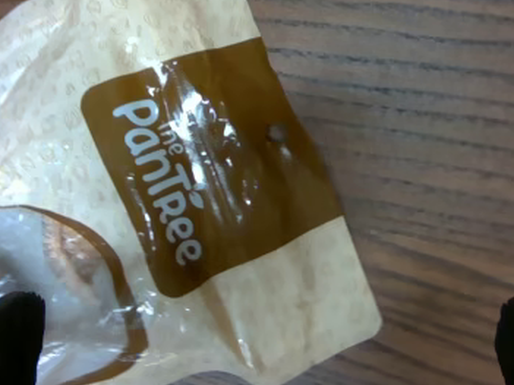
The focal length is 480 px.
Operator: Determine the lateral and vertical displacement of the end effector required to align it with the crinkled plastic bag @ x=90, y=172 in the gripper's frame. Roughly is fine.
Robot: left 6 centimeters; up 0 centimeters
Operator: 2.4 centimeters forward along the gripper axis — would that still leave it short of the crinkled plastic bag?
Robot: yes
